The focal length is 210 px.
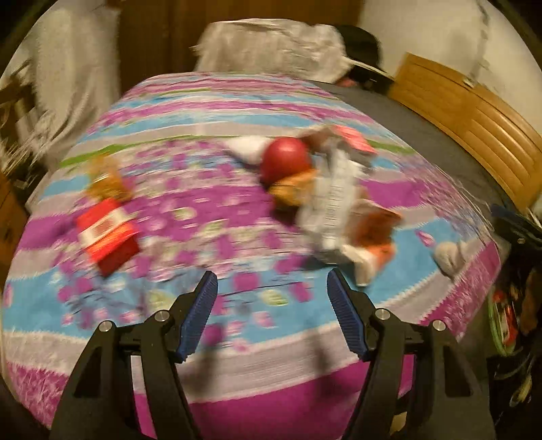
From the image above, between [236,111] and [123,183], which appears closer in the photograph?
[123,183]

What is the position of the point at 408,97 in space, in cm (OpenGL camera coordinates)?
(115.9, 110.2, -124.4)

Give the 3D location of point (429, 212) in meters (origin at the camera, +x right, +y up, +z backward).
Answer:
(0.299, 0.028, -0.316)

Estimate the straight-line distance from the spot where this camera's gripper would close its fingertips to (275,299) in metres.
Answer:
0.043

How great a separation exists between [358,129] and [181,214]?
567 mm

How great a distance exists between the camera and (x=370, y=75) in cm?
126.6

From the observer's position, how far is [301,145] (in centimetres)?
24.0

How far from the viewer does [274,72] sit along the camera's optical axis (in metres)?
1.264

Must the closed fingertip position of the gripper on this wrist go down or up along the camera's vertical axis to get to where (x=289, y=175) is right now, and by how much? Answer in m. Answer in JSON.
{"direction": "up", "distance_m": 0.094}

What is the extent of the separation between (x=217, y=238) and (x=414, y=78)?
1.993m

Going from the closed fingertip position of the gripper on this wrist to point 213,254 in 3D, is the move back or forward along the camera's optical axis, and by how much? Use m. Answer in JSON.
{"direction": "forward", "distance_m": 0.056}

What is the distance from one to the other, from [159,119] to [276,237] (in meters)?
0.426

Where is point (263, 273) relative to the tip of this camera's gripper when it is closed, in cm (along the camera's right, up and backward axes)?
(-0.8, -0.7, -5.1)

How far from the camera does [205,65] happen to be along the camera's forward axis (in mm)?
1072

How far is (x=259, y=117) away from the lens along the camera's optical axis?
46.4 cm

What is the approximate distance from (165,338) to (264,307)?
0.105m

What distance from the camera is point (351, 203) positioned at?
19.1 cm

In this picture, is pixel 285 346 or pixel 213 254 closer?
pixel 285 346

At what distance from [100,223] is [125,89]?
262.4cm

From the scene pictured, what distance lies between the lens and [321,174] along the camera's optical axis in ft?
0.659

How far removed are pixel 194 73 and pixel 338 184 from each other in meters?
1.158

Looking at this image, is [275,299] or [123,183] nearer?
[275,299]

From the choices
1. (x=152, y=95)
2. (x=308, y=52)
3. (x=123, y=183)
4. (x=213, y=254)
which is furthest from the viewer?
(x=308, y=52)

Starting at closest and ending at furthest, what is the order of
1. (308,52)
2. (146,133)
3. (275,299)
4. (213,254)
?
(275,299)
(213,254)
(146,133)
(308,52)

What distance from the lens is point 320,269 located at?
19.3 cm

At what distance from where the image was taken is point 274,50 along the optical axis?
44.99 inches

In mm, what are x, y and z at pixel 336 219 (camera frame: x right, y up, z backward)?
(57, 7, -179)
